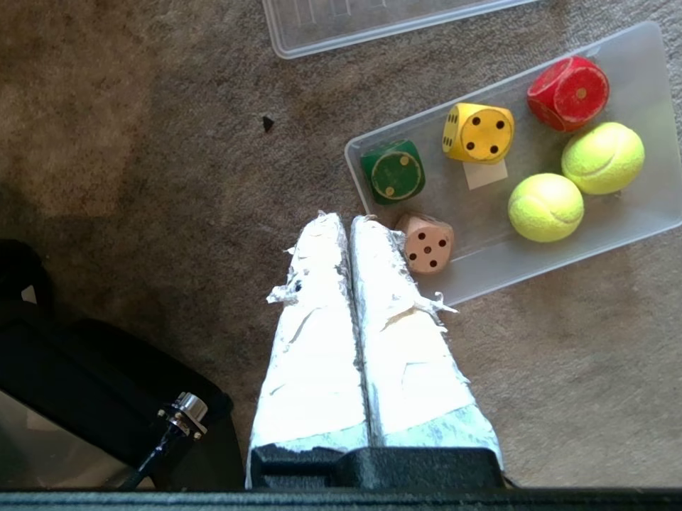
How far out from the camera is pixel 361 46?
17.65 inches

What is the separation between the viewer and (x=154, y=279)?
512 millimetres

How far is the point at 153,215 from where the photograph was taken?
0.489 m

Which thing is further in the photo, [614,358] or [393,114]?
[614,358]

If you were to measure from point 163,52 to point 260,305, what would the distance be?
11.19 inches

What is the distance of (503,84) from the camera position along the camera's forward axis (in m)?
0.459

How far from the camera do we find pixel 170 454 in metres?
0.323

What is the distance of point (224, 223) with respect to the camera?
496mm

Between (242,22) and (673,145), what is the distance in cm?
40.7

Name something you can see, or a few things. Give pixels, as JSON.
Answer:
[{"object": "clear box", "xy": [646, 56]}]

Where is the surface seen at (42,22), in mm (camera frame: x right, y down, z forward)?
(-291, -227, 426)

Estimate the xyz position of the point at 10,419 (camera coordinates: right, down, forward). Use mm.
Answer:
(-208, 103, 273)

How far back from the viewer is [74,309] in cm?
51.8

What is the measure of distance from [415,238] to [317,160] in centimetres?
12.9

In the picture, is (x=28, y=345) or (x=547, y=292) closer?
(x=28, y=345)

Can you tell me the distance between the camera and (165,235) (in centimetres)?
49.7

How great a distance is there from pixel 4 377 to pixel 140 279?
0.247 metres

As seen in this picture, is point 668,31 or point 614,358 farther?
point 614,358
